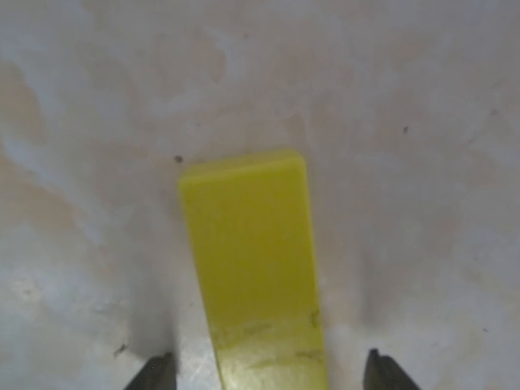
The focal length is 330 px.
**Question:** What's the planar correction from the current tool axis to the yellow bar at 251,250? (in centimeters)
**Answer:** left: 0.2 cm / up: 4.0 cm

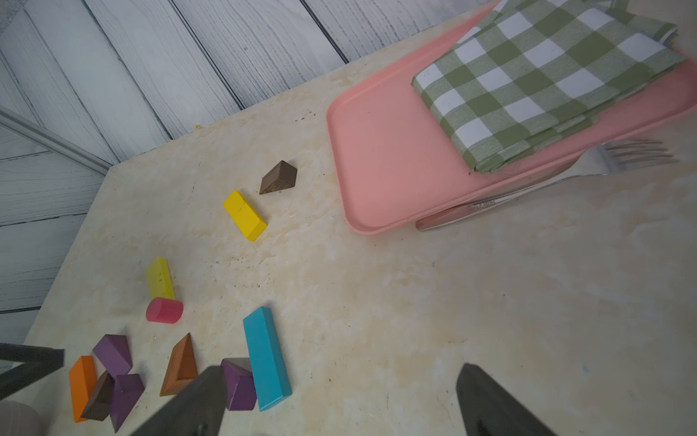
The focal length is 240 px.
**Question:** What's the planar correction from the current tool axis to the pink tray at 380,158? (in centimeters)
**Answer:** right: 4.2 cm / up: 3.0 cm

